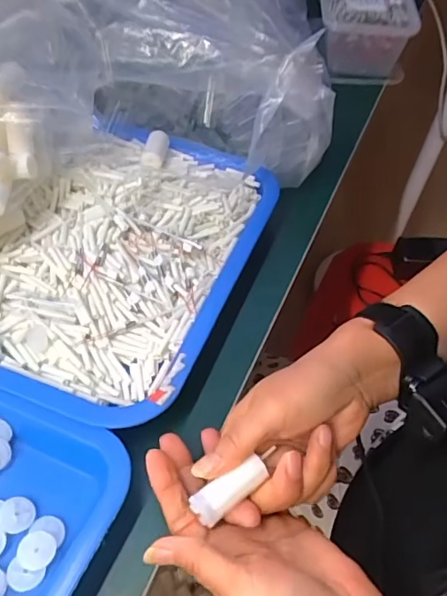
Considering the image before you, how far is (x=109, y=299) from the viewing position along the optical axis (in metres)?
0.417

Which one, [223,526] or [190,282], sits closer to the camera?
[223,526]

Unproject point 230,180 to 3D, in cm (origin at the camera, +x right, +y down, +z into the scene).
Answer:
(0.7, -11.2, 49.2)

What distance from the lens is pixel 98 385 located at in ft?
1.245

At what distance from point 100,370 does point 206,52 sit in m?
0.283

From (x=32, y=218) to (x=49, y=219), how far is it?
0.75 inches

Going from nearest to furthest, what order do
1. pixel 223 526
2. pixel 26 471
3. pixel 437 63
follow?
pixel 223 526 < pixel 26 471 < pixel 437 63

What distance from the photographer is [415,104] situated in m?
1.220

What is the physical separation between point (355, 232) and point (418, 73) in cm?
48.3

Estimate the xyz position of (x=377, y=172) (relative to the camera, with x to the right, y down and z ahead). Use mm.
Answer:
(416, -336, 1367)

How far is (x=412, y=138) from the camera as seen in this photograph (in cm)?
131.0

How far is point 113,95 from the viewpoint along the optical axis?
51.0 cm

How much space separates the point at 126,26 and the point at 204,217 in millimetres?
176

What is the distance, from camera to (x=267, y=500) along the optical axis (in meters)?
0.303

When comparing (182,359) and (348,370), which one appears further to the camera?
(182,359)

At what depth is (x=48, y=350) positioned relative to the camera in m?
0.391

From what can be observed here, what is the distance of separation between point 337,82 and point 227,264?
355 millimetres

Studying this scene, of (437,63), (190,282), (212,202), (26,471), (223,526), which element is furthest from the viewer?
(437,63)

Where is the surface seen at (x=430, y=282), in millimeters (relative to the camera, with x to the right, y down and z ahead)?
(151, -11, 365)

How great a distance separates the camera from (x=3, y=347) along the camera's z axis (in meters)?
0.390

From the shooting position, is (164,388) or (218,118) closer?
(164,388)

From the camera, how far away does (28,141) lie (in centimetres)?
42.1

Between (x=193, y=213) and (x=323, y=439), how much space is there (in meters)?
0.238
